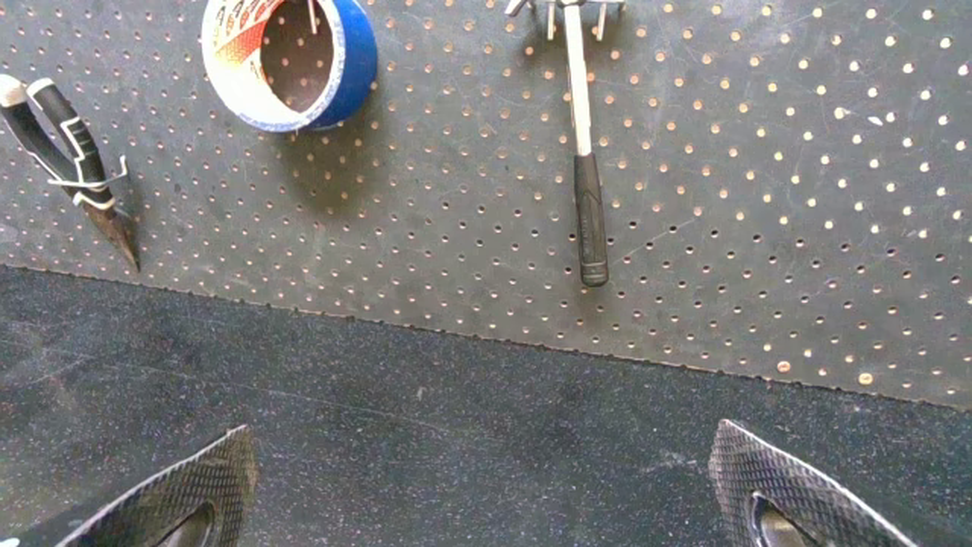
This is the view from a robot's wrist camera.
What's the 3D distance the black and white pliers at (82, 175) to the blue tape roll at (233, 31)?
17.6 centimeters
